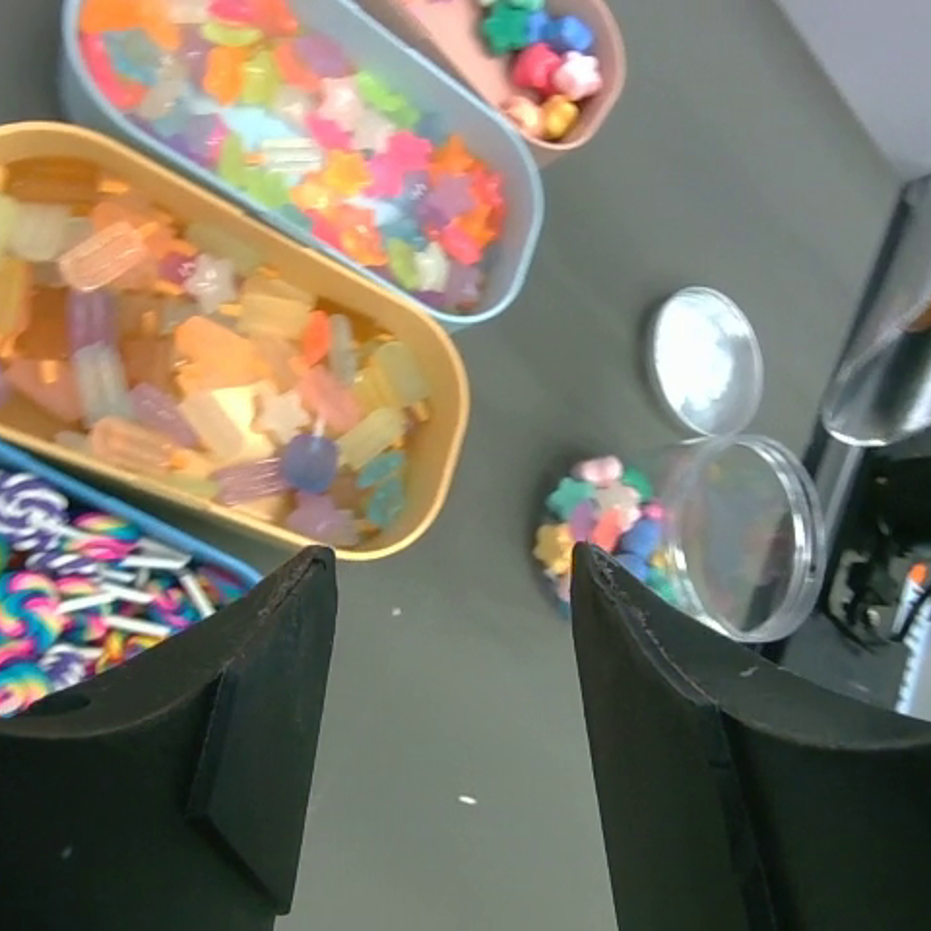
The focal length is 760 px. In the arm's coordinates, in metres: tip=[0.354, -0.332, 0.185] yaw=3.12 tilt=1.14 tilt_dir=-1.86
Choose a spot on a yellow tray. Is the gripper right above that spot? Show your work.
Yellow tray: pixel (20, 421)
Going straight down, the gripper lands at: (240, 589)
Gap right in the picture ≈ -0.080 m
Gap up in the picture ≈ 0.051 m
Picture right, in the arm's axes = (cos(yaw), sin(yaw)) = (cos(3.12), sin(3.12)) = (-1.000, 0.022)
Picture up, in the arm's axes = (-sin(yaw), cos(yaw)) = (-0.022, -1.000)
Move = gap right · picture right + gap up · picture up = -0.080 · (-1.000, 0.022) + 0.051 · (-0.022, -1.000) = (0.079, -0.053) m
Target = tip + move = (0.354, -0.332) + (0.079, -0.053) = (0.433, -0.385) m
Length of the move = √(0.079² + (-0.053)²) = 0.095 m
Lined up (within 0.02 m)? 0.095 ≥ 0.02, so no
